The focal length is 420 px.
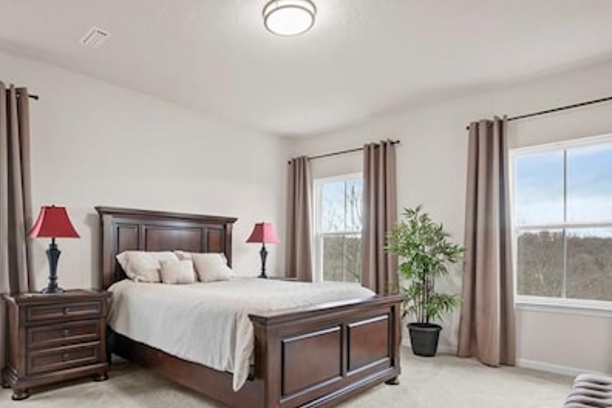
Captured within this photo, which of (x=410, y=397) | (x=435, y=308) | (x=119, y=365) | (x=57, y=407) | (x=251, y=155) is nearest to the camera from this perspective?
(x=57, y=407)

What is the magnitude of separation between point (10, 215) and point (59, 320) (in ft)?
3.20

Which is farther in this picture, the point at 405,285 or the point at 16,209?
the point at 405,285

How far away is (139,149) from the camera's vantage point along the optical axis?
4421 mm

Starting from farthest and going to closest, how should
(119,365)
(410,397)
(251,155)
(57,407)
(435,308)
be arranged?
(251,155) → (435,308) → (119,365) → (410,397) → (57,407)

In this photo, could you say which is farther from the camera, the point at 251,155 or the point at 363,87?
the point at 251,155

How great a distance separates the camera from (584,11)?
11.0 ft

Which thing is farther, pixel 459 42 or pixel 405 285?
pixel 405 285

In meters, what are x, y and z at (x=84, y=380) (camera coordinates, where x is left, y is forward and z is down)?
(1.90, 3.23, 1.51)

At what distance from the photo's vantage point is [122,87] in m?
4.30

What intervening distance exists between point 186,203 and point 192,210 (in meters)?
0.12

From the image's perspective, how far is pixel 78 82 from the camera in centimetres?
395

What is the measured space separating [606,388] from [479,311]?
7.43ft

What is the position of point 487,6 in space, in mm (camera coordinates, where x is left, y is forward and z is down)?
(-1194, 3201, -1303)

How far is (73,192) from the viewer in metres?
3.80

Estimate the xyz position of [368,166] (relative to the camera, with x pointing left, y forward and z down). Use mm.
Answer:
(-727, 5368, -431)

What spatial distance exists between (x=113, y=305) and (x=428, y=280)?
330 cm

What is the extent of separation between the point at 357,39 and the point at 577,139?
2.28 m

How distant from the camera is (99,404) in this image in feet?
9.02

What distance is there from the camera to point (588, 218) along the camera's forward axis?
13.9 ft

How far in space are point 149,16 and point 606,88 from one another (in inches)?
153

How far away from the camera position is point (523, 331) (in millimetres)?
4287

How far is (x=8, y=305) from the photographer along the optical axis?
2.99 meters
